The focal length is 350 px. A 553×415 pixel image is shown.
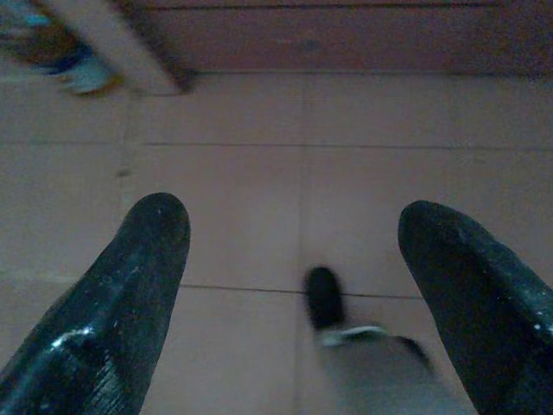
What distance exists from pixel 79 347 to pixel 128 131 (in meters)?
0.777

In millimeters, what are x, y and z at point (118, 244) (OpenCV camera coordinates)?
(-33, 8, 71)

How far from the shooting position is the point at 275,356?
0.662m

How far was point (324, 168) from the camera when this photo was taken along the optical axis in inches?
27.48

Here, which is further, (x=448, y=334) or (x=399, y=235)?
(x=399, y=235)

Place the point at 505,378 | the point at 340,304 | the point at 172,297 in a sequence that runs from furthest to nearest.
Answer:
the point at 340,304, the point at 172,297, the point at 505,378

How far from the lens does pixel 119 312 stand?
0.193ft

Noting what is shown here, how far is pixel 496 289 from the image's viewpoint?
0.207ft

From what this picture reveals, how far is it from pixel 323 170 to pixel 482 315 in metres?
0.639

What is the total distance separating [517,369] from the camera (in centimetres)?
6.0

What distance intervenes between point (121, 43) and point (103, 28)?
4.1cm

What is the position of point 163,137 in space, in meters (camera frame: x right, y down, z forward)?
(-0.244, -0.149, 0.740)

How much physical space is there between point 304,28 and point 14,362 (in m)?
0.601

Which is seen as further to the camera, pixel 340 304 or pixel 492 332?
pixel 340 304

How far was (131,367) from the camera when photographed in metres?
0.064

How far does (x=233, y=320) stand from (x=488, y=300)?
25.84 inches

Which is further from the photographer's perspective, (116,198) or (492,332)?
(116,198)

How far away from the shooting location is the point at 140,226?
0.078m

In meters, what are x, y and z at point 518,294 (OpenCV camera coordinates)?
(0.042, 0.015, 0.060)

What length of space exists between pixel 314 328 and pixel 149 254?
624 mm

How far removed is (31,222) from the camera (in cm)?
73.8

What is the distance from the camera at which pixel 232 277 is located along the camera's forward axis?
686 millimetres

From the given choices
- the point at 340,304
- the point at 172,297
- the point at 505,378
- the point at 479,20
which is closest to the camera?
the point at 505,378
